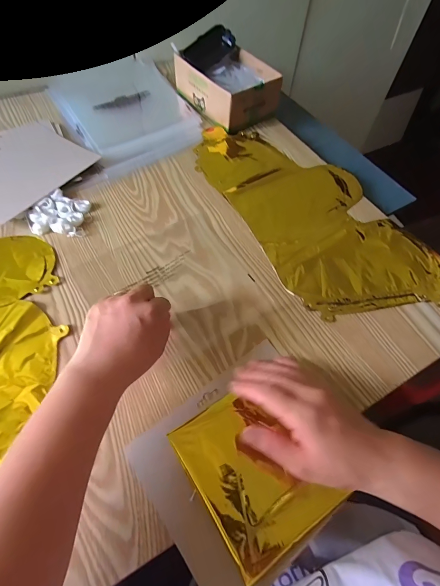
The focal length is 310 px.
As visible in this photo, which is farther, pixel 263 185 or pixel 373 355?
pixel 263 185

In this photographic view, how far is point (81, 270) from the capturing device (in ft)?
1.383

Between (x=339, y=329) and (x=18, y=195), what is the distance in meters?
0.506

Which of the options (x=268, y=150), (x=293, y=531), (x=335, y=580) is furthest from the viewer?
(x=268, y=150)

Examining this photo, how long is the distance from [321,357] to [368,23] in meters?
1.325

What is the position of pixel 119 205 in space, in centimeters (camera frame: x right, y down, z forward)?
(-15.7, -13.6, 48.7)

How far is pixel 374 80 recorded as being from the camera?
120.0 cm

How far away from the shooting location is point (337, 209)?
497 millimetres

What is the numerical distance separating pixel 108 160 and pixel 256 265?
32.5cm

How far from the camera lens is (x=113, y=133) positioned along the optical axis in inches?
23.09

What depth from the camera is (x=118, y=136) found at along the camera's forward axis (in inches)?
22.99

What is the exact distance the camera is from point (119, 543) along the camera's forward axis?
27.1cm

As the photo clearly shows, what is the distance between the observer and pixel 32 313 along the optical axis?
0.382m

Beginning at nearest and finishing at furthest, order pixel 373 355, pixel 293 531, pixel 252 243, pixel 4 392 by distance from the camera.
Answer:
pixel 293 531, pixel 4 392, pixel 373 355, pixel 252 243

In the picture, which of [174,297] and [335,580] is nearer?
[335,580]

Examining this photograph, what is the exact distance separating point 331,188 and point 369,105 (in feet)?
3.543

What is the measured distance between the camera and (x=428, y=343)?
1.243 ft

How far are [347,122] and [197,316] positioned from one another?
1.414m

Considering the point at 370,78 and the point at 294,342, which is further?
the point at 370,78

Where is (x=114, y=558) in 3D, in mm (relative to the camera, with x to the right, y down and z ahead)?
(-90, 227, 266)

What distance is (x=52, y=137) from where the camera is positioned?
0.559 m

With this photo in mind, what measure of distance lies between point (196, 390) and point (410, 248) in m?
0.363

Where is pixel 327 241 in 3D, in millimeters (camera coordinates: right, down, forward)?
(158, -77, 458)
